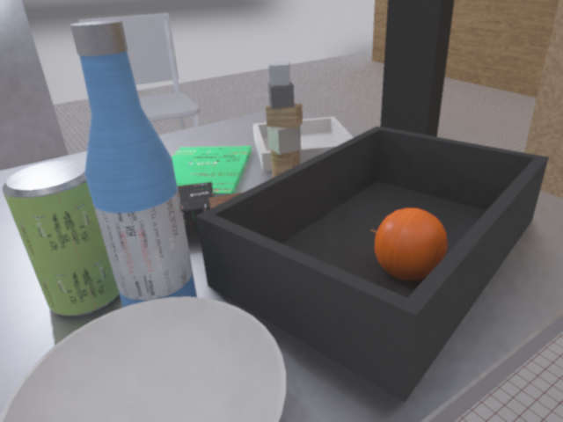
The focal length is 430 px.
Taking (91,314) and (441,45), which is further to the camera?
(441,45)

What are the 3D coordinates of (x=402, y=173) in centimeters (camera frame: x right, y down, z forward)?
(15.5, -4.8, 55.0)

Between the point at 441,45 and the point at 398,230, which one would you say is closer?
the point at 398,230

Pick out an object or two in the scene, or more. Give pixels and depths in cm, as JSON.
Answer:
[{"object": "block", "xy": [281, 96], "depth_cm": 54.4}, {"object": "book", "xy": [211, 166], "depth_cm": 64.1}, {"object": "bottle", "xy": [130, 175], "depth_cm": 28.0}]

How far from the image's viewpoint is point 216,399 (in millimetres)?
286

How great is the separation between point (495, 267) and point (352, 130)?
1.474 ft

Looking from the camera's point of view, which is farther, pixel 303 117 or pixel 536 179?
pixel 303 117

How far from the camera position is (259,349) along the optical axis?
0.289 metres

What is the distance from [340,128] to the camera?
708mm

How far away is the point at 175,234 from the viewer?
0.318 meters

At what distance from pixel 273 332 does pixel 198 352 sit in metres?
0.062

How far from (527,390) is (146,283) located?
1.153m

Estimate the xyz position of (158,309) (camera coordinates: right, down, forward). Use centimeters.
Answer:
(-9.2, 7.4, 32.2)

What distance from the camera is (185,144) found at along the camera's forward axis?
0.764 m

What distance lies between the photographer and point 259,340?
0.291m

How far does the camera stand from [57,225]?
32.9 centimetres

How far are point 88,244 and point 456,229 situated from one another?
36.5 centimetres

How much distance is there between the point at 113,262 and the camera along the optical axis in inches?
12.49
